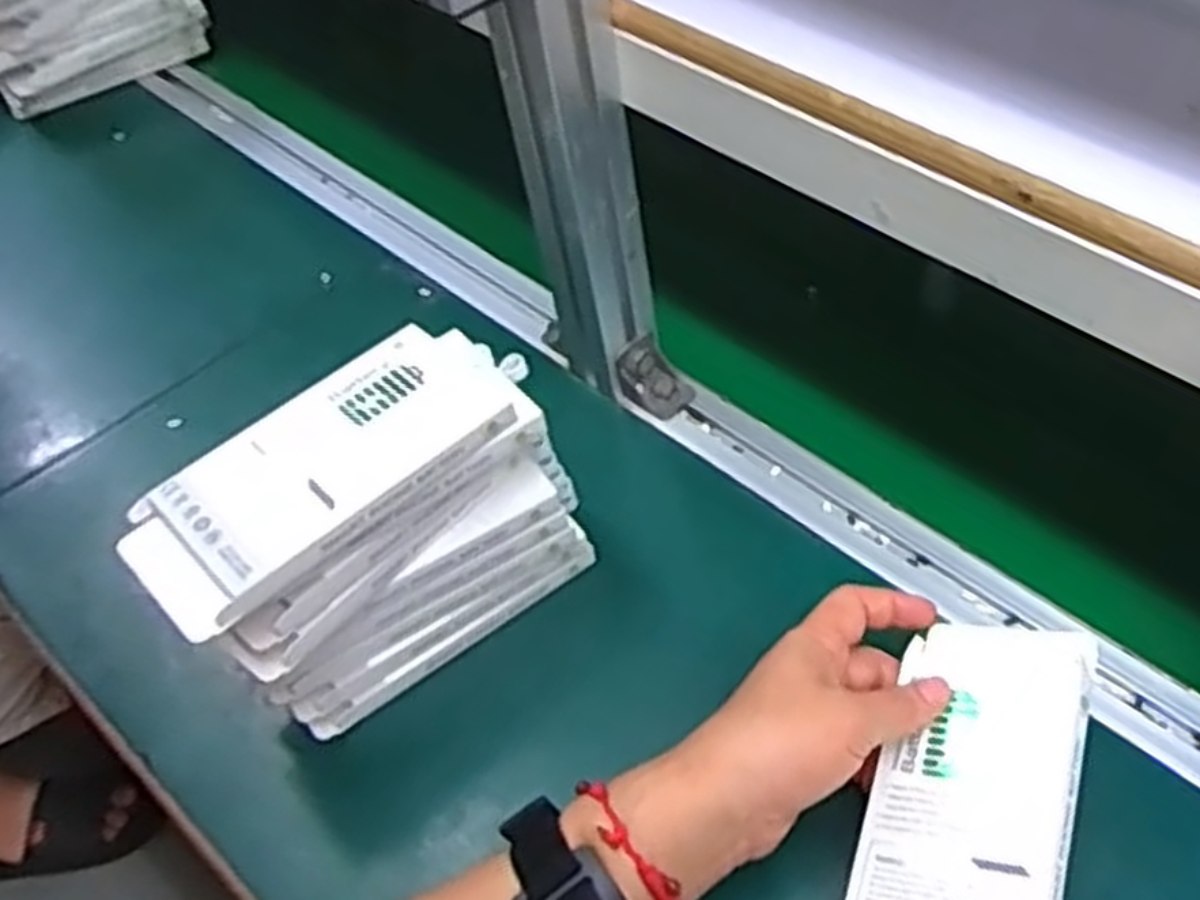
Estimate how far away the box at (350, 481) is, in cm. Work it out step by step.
Opposite edges: (146, 589), (493, 357)
Physical size ≈ 17.7 cm
Apparent size = √((493 - 146)² + (589 - 357)²) = 417 px
Focal length ≈ 1090 px
Distance = focal length · physical size / apparent size = 1090 · 17.7 / 417 = 46.3 cm
